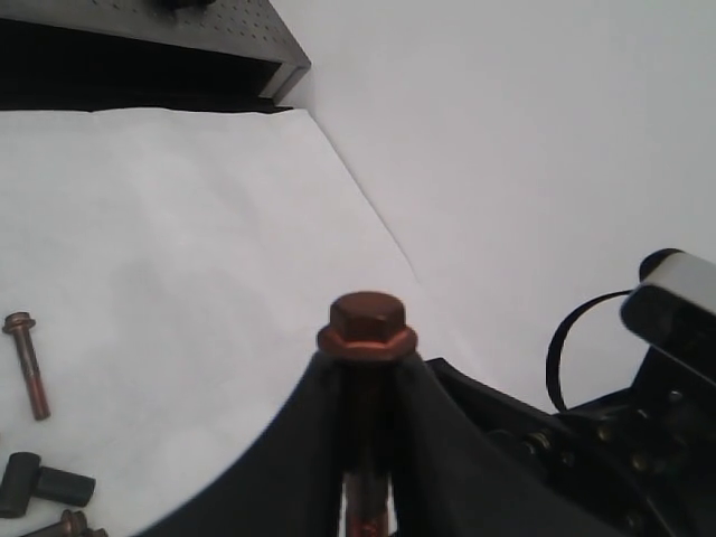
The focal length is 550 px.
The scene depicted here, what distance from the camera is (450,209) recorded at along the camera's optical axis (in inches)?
28.98

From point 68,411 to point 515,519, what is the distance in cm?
38.3

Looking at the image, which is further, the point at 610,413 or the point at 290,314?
the point at 290,314

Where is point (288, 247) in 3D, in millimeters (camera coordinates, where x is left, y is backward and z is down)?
(80, -619, 4)

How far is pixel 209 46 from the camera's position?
0.64 metres

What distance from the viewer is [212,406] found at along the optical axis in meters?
0.45

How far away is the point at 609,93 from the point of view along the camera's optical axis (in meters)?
0.60

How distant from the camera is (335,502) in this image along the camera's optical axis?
3.58 inches

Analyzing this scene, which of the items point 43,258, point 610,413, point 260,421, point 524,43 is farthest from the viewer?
point 524,43

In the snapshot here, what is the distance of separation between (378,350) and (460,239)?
25.61 inches

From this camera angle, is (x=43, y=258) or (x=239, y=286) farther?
(x=239, y=286)

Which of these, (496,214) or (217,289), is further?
(496,214)

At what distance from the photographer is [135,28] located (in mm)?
557

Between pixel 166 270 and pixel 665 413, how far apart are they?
0.41 m

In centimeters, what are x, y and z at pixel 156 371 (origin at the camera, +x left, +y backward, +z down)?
(15.6, -42.9, 9.8)

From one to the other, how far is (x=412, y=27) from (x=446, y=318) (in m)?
0.39

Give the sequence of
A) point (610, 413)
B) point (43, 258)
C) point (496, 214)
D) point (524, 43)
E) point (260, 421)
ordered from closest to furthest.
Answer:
1. point (610, 413)
2. point (43, 258)
3. point (260, 421)
4. point (524, 43)
5. point (496, 214)

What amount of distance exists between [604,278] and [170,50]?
55.0cm

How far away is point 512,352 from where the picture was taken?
738 mm

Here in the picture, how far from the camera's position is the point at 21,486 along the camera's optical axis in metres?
0.32

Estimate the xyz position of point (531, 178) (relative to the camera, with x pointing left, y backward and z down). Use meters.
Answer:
(-0.209, -0.669, -0.080)

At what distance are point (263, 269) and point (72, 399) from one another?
0.763 feet

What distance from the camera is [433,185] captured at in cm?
74.2
